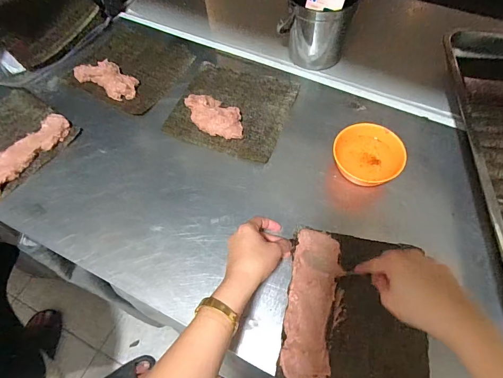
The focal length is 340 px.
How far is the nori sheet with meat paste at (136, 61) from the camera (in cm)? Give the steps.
Endpoints: (65, 79), (195, 56)
Physical size ≈ 26.3 cm
Size in the image = √((195 - 65)² + (79 - 56)²) = 132 px
Distance = focal length × physical size / size in the image = 340 × 26.3 / 132 = 67.7 cm
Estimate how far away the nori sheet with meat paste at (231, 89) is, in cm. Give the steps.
Endpoints: (179, 99), (281, 131)
Physical size ≈ 19.2 cm
Size in the image = √((281 - 179)² + (131 - 99)²) = 107 px
Distance = focal length × physical size / size in the image = 340 × 19.2 / 107 = 61.0 cm
